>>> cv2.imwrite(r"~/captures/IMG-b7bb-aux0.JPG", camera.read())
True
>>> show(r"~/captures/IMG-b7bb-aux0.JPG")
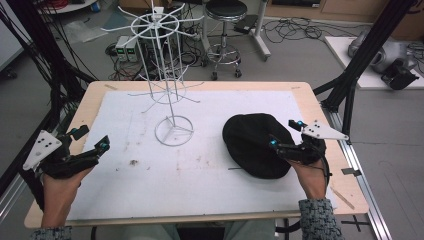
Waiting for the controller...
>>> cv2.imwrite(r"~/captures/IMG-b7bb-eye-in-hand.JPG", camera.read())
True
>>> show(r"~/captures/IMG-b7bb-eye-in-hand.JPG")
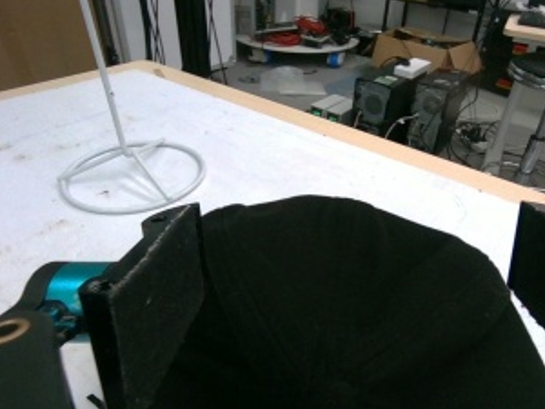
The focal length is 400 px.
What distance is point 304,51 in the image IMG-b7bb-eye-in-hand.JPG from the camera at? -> Roughly 2.73 metres.
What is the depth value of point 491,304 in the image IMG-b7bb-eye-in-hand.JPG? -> Approximately 0.18 metres.
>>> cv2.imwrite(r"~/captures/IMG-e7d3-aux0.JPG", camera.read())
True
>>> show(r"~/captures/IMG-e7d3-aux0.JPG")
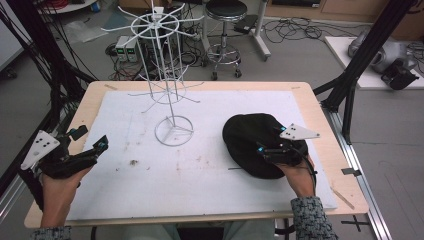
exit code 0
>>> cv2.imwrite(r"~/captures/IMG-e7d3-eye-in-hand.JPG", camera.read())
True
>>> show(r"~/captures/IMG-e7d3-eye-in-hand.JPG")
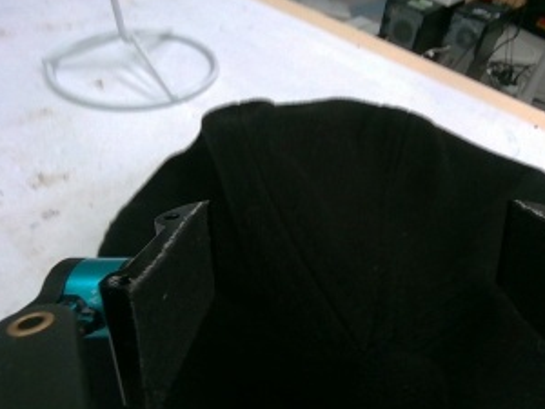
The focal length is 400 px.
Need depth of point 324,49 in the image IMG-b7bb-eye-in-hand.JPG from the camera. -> 2.77 metres or so.
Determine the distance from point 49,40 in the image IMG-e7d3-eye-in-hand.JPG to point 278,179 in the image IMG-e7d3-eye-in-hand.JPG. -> The distance is about 0.32 metres.
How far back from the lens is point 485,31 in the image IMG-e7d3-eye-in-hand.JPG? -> Maybe 1.44 metres.
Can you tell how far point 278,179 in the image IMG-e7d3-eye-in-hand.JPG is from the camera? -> Depth: 0.17 metres.
